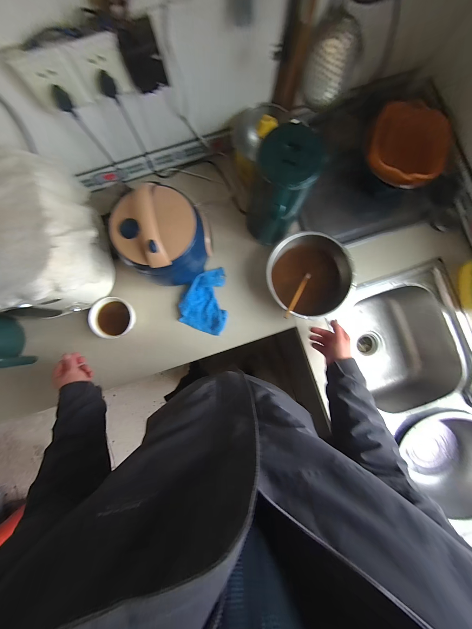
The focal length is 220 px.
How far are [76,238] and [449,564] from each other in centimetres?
65.8

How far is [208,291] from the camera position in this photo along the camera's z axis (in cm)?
62.9

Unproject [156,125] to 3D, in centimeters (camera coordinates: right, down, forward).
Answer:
(-19.0, -45.0, 52.2)

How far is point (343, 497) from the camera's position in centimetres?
19.5

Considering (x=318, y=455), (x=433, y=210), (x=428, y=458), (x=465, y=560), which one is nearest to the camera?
(x=465, y=560)

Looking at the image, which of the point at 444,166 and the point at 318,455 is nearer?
the point at 318,455

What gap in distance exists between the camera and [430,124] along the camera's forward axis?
0.539 m

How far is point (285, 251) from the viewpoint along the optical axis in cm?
59.6

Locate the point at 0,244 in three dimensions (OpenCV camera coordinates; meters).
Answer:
(-0.452, -0.134, 0.422)

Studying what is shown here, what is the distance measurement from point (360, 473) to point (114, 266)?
67.8 cm

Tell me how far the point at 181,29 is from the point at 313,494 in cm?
70.1

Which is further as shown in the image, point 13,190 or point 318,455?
point 13,190

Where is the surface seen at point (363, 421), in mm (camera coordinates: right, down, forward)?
(234, 197, 404)

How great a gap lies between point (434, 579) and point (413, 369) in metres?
0.846

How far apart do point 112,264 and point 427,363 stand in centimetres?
107.4

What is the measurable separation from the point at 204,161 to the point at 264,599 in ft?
2.703

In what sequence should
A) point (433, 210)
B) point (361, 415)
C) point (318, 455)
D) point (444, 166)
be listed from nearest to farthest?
1. point (318, 455)
2. point (361, 415)
3. point (444, 166)
4. point (433, 210)

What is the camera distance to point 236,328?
65.7 cm

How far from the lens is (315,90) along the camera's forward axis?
1.757ft

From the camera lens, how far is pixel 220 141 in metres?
0.658

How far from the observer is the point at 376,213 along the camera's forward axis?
68.7 cm

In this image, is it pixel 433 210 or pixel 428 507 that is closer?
pixel 428 507

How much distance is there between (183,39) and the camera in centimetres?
39.3
